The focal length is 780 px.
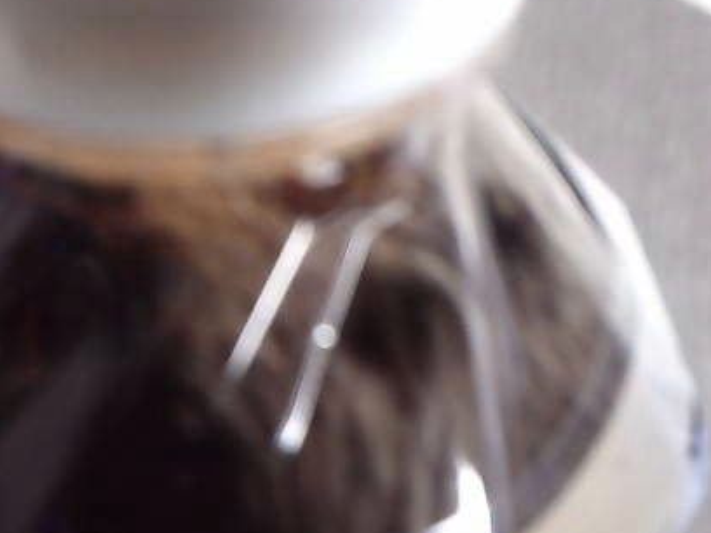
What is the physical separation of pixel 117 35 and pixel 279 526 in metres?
0.21

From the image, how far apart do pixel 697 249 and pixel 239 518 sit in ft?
1.79

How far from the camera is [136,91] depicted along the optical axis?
0.27m

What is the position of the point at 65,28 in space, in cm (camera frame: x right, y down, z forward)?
(-10.2, -8.4, 26.9)

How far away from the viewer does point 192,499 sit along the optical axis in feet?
0.43

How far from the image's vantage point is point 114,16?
0.894ft

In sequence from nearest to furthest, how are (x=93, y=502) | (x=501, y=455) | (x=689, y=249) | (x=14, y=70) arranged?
(x=93, y=502), (x=501, y=455), (x=14, y=70), (x=689, y=249)

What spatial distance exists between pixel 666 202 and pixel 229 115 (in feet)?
1.36

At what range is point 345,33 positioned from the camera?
1.072 feet

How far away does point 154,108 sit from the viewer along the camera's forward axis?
0.27 metres

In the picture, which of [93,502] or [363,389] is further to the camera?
[363,389]

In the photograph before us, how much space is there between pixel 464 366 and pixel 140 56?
6.19 inches

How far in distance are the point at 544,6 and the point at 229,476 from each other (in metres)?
0.56

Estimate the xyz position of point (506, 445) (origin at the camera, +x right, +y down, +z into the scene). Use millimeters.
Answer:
(37, 44, 199)

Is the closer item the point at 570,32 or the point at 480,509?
the point at 480,509

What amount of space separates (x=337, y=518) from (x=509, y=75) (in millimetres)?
491

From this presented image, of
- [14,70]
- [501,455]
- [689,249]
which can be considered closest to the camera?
[501,455]

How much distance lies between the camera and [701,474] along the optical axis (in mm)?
508

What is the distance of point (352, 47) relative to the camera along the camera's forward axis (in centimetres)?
32.8

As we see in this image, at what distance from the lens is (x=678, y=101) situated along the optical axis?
64.9cm

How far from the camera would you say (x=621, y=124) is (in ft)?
2.00

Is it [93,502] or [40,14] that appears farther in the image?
[40,14]

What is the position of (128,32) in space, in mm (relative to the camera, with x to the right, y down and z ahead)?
(-81, -84, 273)
